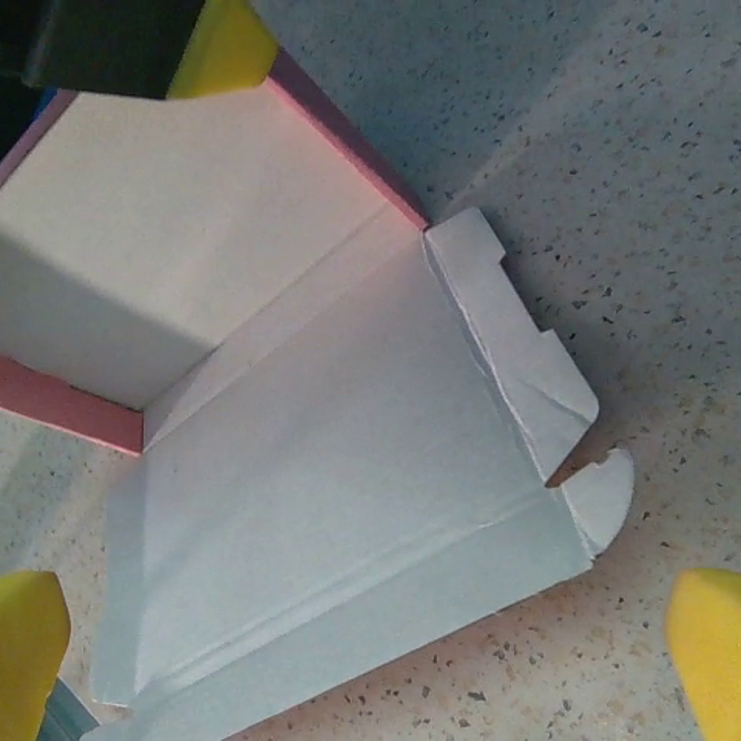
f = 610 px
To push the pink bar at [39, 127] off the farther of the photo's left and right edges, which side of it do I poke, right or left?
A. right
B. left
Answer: B.
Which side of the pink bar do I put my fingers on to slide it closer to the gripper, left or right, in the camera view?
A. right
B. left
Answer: B.
